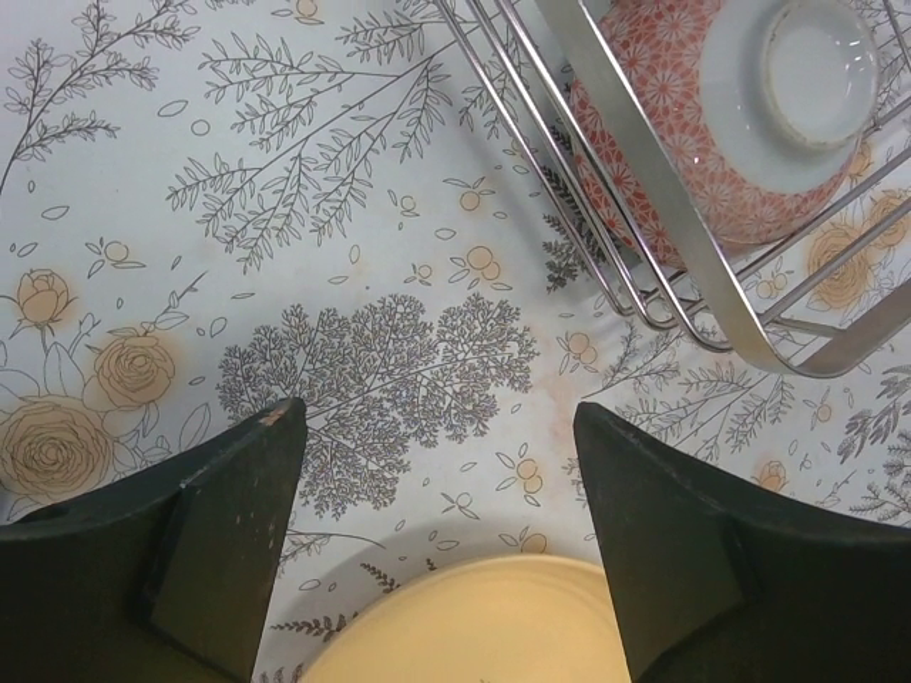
**my fingertips and the rack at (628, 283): how far apart?
a: 9.2 cm
b: 14.2 cm
c: 5.9 cm
d: 21.8 cm**
a

